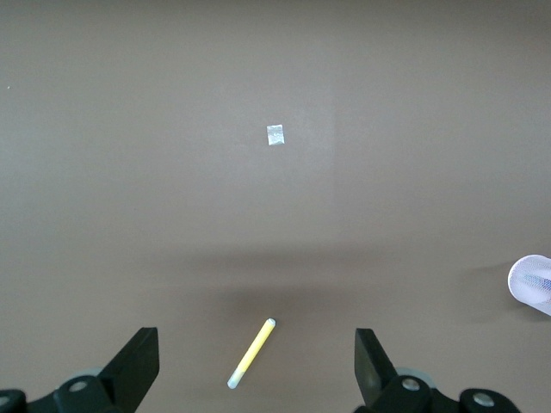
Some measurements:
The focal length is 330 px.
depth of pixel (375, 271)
Around 0.540 m.
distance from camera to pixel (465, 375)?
Around 0.552 m.
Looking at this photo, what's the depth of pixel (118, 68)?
Around 0.518 m.
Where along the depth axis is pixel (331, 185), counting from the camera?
Around 0.529 m.
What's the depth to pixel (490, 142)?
Around 0.520 m.
